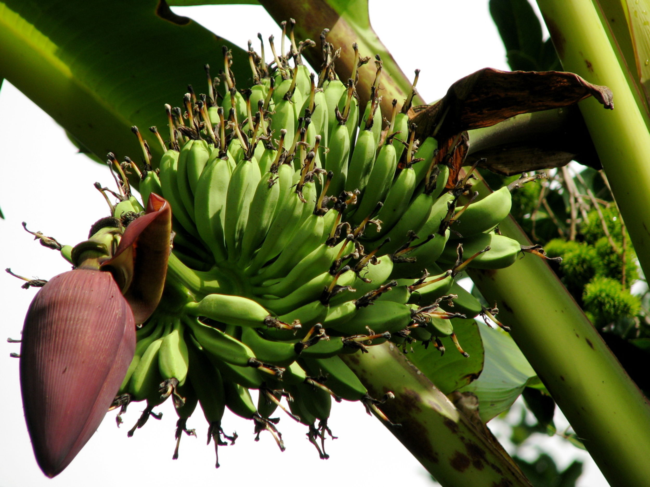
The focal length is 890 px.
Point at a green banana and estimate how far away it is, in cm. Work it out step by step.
Location: (212, 205)
Edge pixels: (215, 158), (215, 261)
Size in pixels = 261 - 158 = 103 px
Real size ≈ 11.5 cm
Distance from the camera = focal length * real size / size in pixels = 890 * 11.5 / 103 = 99.4 cm
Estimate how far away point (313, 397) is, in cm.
104.4
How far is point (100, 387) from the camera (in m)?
0.790
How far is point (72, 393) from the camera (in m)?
0.772
